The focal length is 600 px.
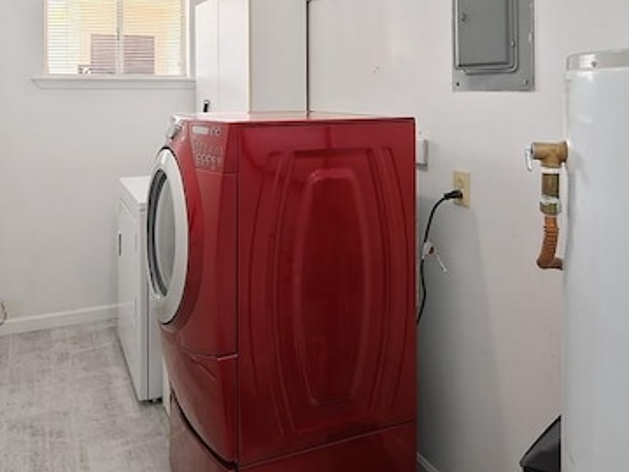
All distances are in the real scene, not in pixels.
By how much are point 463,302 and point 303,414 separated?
2.39ft

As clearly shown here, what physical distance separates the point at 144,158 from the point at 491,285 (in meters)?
2.77

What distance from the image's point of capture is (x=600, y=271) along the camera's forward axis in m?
0.88

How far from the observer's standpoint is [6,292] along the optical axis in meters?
3.77

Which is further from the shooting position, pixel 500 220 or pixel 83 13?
pixel 83 13

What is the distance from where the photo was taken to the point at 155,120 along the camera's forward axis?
163 inches

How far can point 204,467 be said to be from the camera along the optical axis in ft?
6.29

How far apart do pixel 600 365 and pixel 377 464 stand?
4.28 ft

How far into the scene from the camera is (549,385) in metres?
1.89

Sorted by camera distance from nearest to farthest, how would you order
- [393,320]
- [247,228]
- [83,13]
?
[247,228] → [393,320] → [83,13]

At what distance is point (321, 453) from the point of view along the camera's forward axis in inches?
75.8

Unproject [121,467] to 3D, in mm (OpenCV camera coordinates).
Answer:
(-800, 956, 2447)

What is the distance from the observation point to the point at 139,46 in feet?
13.4

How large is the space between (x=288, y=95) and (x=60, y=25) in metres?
1.76

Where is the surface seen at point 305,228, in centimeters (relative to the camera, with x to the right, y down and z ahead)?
(-3, -2, 183)

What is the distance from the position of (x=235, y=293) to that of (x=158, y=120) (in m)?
2.74

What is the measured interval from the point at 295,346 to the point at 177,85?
287 centimetres

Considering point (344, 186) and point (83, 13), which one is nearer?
point (344, 186)

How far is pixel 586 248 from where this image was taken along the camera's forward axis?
91 cm

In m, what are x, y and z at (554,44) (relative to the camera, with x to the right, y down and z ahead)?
(0.68, -0.55, 1.81)

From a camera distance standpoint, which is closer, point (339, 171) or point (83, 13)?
point (339, 171)

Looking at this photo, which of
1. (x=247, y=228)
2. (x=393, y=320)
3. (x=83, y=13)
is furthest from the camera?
(x=83, y=13)

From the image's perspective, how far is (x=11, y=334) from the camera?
3.77m
